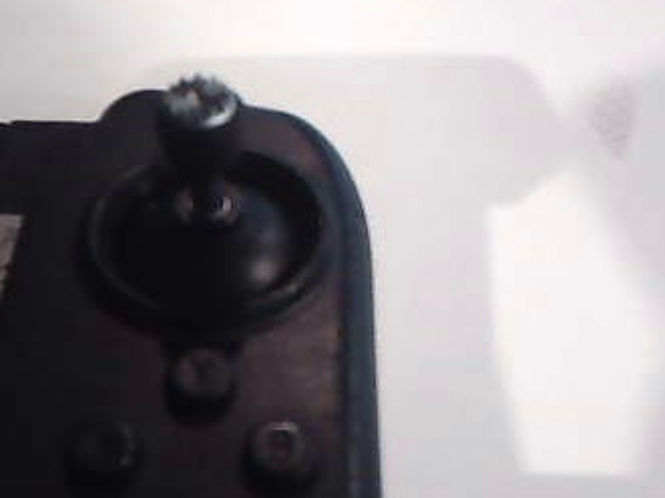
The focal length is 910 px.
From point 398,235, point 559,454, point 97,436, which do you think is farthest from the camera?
point 398,235

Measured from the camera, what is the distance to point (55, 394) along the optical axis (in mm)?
91

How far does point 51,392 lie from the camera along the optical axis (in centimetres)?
9.1

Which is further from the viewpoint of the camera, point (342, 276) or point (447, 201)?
point (447, 201)

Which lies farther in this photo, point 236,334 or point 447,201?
point 447,201

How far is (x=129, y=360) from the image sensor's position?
93 mm

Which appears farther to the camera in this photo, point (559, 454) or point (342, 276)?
point (559, 454)

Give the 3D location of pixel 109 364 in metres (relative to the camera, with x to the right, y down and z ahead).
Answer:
(-0.023, 0.012, 0.093)

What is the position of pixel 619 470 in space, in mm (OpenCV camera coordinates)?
(42, 33, 135)

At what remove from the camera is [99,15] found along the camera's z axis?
0.619ft

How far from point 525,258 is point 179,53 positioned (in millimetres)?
79

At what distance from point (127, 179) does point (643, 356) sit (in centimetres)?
8.6

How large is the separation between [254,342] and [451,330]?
0.060 metres

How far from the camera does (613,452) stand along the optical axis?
0.137 metres

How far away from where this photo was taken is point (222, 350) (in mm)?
94

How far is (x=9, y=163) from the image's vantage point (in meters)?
0.129

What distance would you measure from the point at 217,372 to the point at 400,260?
70 mm

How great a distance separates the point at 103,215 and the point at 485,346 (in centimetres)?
6.9

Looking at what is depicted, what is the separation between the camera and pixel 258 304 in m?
0.096

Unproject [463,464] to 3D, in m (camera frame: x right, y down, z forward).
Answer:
(0.019, 0.032, 0.135)

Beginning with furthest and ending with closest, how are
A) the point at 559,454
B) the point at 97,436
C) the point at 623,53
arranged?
the point at 623,53, the point at 559,454, the point at 97,436

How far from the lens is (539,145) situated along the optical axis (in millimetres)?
171

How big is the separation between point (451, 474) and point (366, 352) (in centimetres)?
4.6
